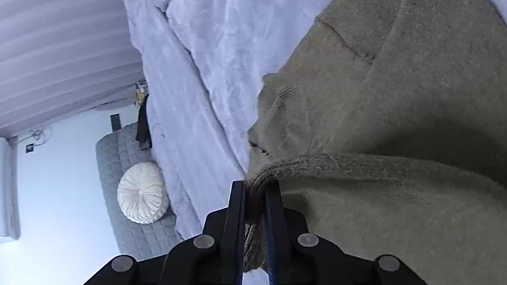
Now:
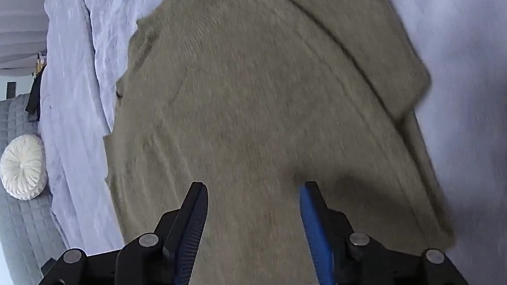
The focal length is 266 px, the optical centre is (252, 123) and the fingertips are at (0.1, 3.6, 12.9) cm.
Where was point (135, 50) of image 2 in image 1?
[266, 106]
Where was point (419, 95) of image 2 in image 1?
out of view
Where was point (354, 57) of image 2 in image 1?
[505, 143]
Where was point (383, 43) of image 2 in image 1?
out of view
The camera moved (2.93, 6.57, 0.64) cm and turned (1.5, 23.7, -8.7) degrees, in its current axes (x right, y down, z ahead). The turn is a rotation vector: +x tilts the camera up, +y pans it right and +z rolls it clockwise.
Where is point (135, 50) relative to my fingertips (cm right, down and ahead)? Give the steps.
Same point in image 1: (266, 106)
Lens distortion: too large to triangulate
Depth ≈ 28.5 cm
Right of the camera ≈ -13.9 cm
Down from the camera ≈ -8.7 cm
Offset = (right, down, depth) - fingertips = (-13.9, -8.7, 28.5) - (0.1, 3.6, 12.9) = (-14.0, -12.3, 15.6) cm
Would the fingertips close on that exact spot? no
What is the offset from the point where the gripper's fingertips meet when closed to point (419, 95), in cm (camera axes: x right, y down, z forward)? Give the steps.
Same point in image 1: out of view, so can't triangulate
Depth ≈ 11.5 cm
Right of the camera ≈ 8.5 cm
Down from the camera ≈ -1.4 cm
Offset = (right, down, depth) - fingertips = (8.5, -1.4, 11.5) - (0.1, 3.6, 12.9) = (8.4, -5.0, -1.4) cm
Would the fingertips close on that exact spot? no
